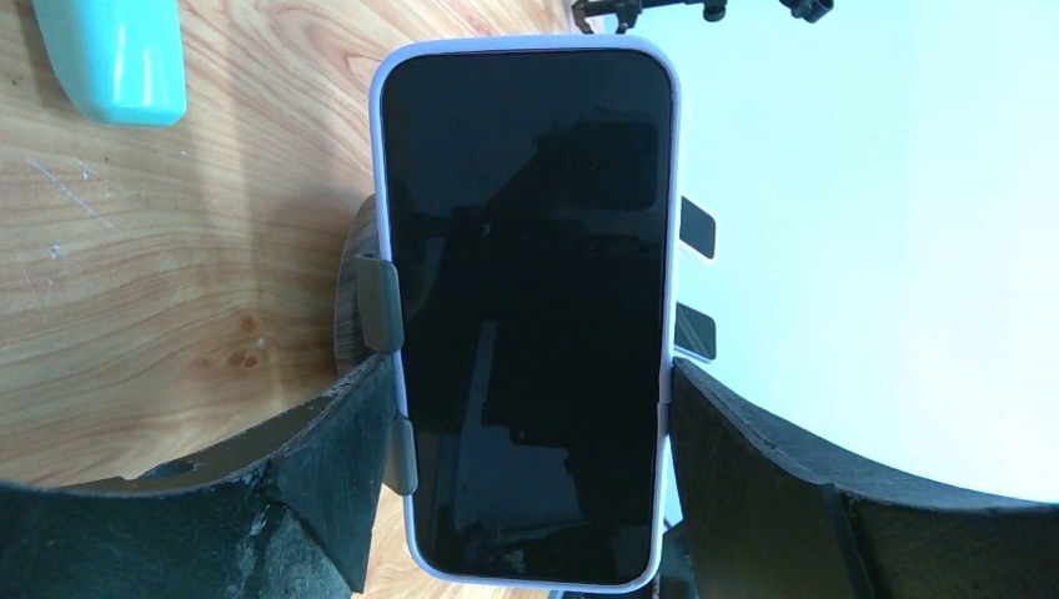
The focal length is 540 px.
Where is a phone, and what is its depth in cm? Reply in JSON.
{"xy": [523, 124], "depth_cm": 12.8}
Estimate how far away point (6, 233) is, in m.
0.103
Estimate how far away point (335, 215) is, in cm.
19.7
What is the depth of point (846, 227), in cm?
77.2
